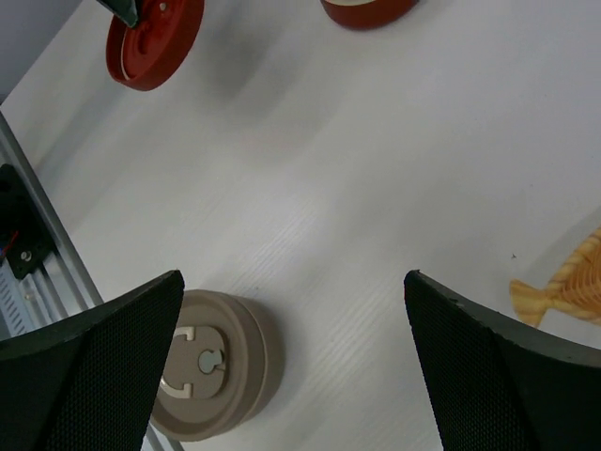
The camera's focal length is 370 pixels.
Q: What is the Euclidean distance between the spot at pixel (380, 256) and the spot at pixel (302, 436)?
a. 4 cm
b. 9 cm
c. 16 cm
A: c. 16 cm
Q: What is the Euclidean distance between the spot at pixel (507, 166) and the spot at pixel (160, 39)?
a. 31 cm
b. 22 cm
A: a. 31 cm
Q: What is the Euclidean distance between the spot at pixel (41, 211) and the spot at pixel (393, 102)?
a. 49 cm
b. 74 cm
A: a. 49 cm
Q: I'd like the distance from the camera to the spot at pixel (41, 211).
a. 51 cm
b. 29 cm
A: a. 51 cm
Q: Quick sanity check: the spot at pixel (302, 436) more than 13 cm out from the camera?
a. Yes
b. No
A: a. Yes
